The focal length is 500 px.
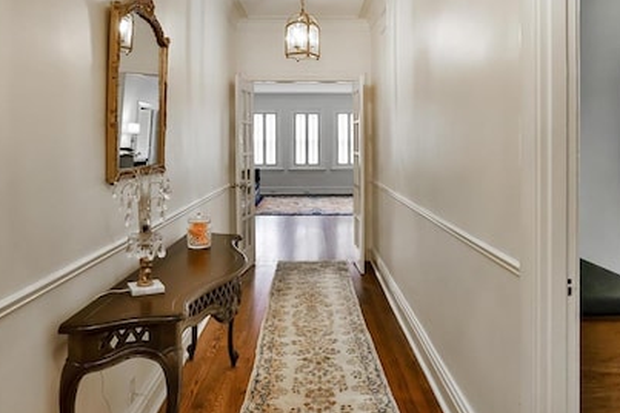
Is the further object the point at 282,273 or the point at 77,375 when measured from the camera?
the point at 282,273

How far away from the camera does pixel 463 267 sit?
2.44 metres

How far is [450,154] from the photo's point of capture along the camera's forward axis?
2600mm

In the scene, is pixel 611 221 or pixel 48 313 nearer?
pixel 48 313

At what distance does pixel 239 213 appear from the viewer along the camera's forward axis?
519 cm

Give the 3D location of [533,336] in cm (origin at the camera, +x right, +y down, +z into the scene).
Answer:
(70, 41, 169)

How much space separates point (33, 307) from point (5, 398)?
249mm

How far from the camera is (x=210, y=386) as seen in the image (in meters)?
2.87

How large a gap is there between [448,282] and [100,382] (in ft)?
5.67

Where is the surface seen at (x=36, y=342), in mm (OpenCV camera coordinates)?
(-829, 408, 1481)

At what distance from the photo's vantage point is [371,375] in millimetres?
3032

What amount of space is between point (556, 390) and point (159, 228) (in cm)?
179

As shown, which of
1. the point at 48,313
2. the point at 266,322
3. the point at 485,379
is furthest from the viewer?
the point at 266,322

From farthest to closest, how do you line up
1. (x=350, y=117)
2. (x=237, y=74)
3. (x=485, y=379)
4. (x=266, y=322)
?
(x=350, y=117)
(x=237, y=74)
(x=266, y=322)
(x=485, y=379)

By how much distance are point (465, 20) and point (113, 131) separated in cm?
162

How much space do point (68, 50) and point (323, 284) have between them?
364cm

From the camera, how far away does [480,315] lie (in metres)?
2.21

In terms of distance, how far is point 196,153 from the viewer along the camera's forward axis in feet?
11.6

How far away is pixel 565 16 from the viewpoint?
4.97 ft

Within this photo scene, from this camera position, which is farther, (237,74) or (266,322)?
(237,74)

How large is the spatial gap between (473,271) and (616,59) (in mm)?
3153

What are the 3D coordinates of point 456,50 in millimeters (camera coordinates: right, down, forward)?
(702, -762, 2424)

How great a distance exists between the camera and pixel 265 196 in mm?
12569
